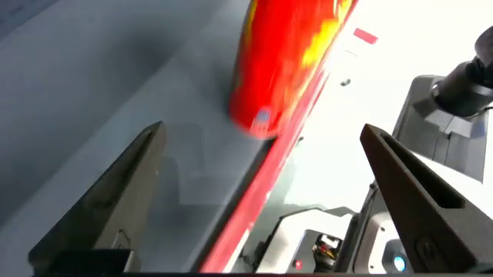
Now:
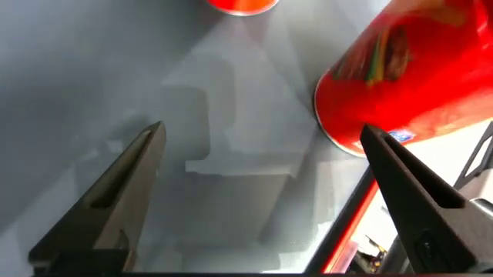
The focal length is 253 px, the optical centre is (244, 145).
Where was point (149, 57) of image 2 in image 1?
[124, 83]
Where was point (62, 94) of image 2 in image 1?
[69, 109]
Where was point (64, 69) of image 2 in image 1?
[69, 95]
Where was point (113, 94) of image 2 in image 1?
[102, 106]
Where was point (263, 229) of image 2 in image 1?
[203, 175]
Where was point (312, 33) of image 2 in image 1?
[229, 59]
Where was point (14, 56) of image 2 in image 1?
[37, 90]
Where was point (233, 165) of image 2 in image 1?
[182, 140]
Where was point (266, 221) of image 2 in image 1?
[205, 170]
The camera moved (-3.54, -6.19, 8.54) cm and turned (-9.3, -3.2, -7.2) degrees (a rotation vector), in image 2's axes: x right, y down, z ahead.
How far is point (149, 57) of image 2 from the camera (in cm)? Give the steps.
In image 1: (124, 83)
Lens distortion: small
Without the rotation = (124, 83) rotated by (9.3, 3.2, 7.2) degrees = (146, 25)
Shift in y = 25 - 57 = -32 px
Pixels from centre = 25 - 145 = -120 px
Depth = (focal length · move down - pixels from centre · move ahead) / shift = (253 · (-6.19) - (-120) · 8.54) / (-32) = (-1566.07 - (-1024.8)) / (-32) = -541.27 / (-32) = 16.9 cm
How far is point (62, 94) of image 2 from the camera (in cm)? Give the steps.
In image 1: (69, 109)
Lens distortion: small
Without the rotation = (69, 109) rotated by (9.3, 3.2, 7.2) degrees = (91, 47)
Shift in y = 47 - 94 = -47 px
Pixels from centre = 47 - 145 = -98 px
Depth = (focal length · move down - pixels from centre · move ahead) / shift = (253 · (-6.19) - (-98) · 8.54) / (-47) = (-1566.07 - (-836.92)) / (-47) = -729.15 / (-47) = 15.5 cm
